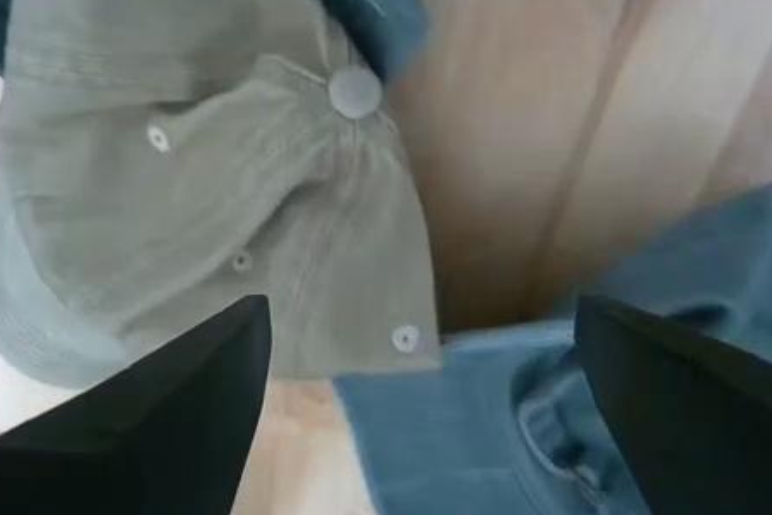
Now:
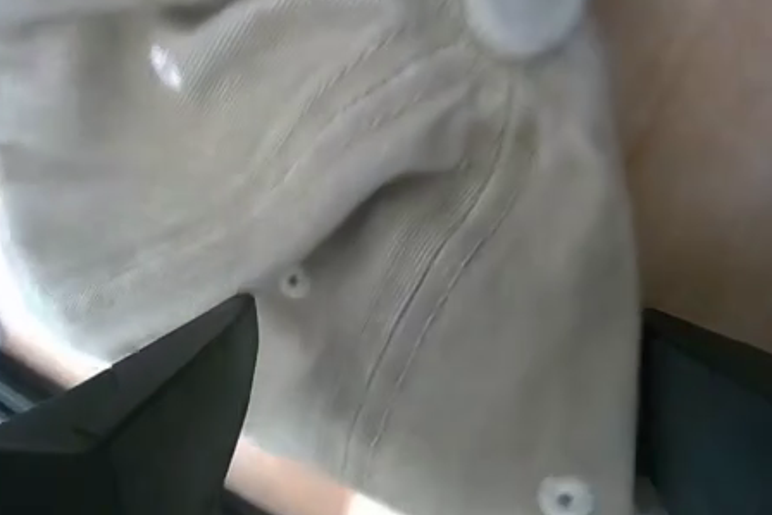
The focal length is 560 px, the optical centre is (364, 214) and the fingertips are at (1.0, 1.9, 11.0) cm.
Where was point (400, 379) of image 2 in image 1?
[314, 293]
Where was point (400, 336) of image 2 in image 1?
[313, 270]
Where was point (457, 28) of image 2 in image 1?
[327, 107]
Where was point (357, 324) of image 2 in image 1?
[285, 270]
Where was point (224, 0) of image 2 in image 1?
[198, 99]
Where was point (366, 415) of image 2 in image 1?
[297, 315]
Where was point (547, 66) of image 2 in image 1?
[370, 122]
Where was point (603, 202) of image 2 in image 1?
[403, 186]
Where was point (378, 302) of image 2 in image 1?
[296, 256]
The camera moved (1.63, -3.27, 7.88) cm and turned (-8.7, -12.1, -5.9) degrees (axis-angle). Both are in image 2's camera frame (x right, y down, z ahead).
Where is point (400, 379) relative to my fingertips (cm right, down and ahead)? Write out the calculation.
Match in image 1: (314, 293)
Lens distortion: small
Corrected for the turn = (314, 293) rotated by (8.7, 12.1, 5.9) degrees = (429, 208)
Disparity in y = 208 - 379 = -171 px
Pixels from centre = 208 - 214 = -6 px
Depth = (focal length * move down - pixels from centre * move ahead) / disparity = (560 * (-3.27) - (-6) * 7.88) / (-171) = (-1831.2 - (-47.28)) / (-171) = -1783.92 / (-171) = 10.4 cm
Right of the camera = (x - centre x) * depth / focal length = (400 - 364) * 10.4 / 560 = 0.7 cm
Down from the camera = (y - centre y) * depth / focal length = (379 - 214) * 10.4 / 560 = 3.1 cm
Offset = (right, down, depth) - fingertips = (0.7, 3.1, 10.4) - (1.0, 1.9, 11.0) = (-0.3, 1.2, -0.6) cm
Is that point where the fingertips would close? yes
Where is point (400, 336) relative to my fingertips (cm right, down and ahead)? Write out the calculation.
Match in image 1: (313, 270)
Lens distortion: small
Corrected for the turn = (313, 270) rotated by (8.7, 12.1, 5.9) degrees = (431, 185)
Disparity in y = 185 - 336 = -151 px
Pixels from centre = 185 - 214 = -29 px
Depth = (focal length * move down - pixels from centre * move ahead) / disparity = (560 * (-3.27) - (-29) * 7.88) / (-151) = (-1831.2 - (-228.52)) / (-151) = -1602.68 / (-151) = 10.6 cm
Right of the camera = (x - centre x) * depth / focal length = (400 - 364) * 10.6 / 560 = 0.7 cm
Down from the camera = (y - centre y) * depth / focal length = (336 - 214) * 10.6 / 560 = 2.3 cm
Offset = (right, down, depth) - fingertips = (0.7, 2.3, 10.6) - (1.0, 1.9, 11.0) = (-0.3, 0.4, -0.4) cm
Is that point where the fingertips would close? yes
